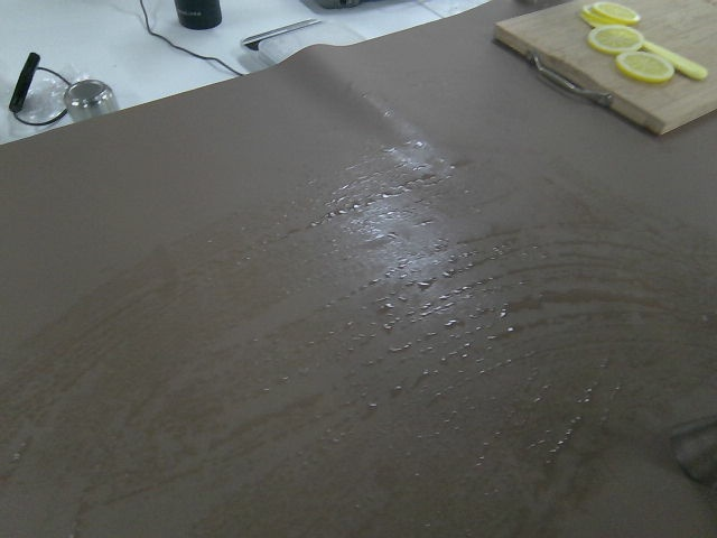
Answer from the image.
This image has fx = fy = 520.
- Give me the direct distance from pixel [101, 506] to pixel [571, 460]. Measure in inches.
= 10.4
- Judging from the image, how far is pixel [304, 381] from pixel [652, 389] in inches?
= 8.7
- i need the depth for pixel [571, 460]
Measure in inches.
= 11.9
- Please report the distance between the lens and pixel [100, 377]. Measure in inches.
= 12.9
- How far back from the lens is pixel [564, 381] in inches?
= 13.1
- Depth of pixel [552, 232] from the viewer in inches?
= 16.5
- Let me know whether pixel [101, 506] is farther from the camera than 20 inches. Reply YES or NO.
= NO
